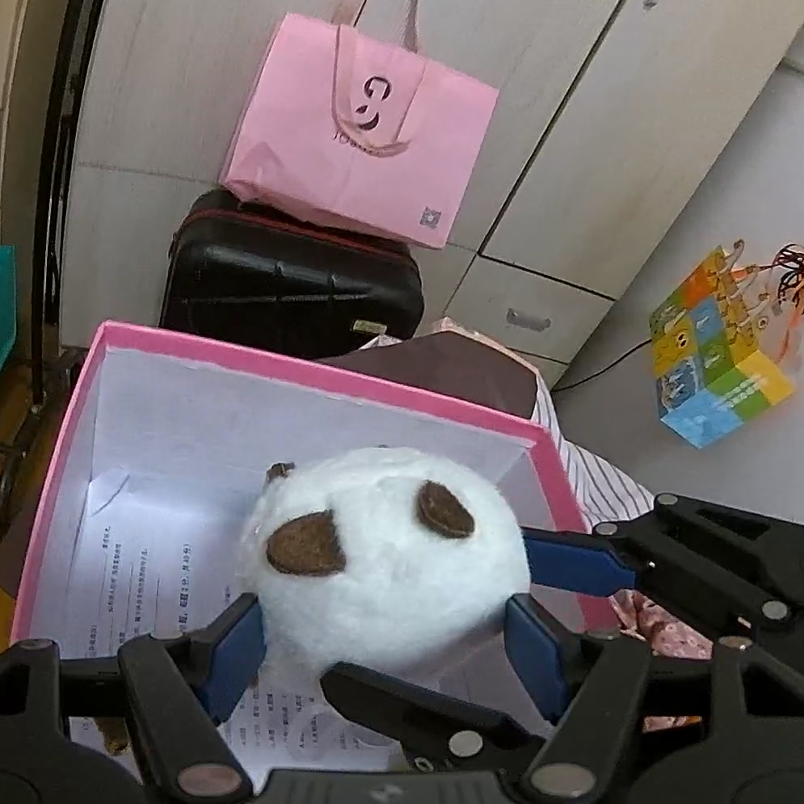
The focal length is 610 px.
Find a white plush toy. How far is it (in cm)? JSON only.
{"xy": [382, 558], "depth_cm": 14.1}
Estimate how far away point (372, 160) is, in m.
0.717
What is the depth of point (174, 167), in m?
0.790
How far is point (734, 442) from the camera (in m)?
0.833
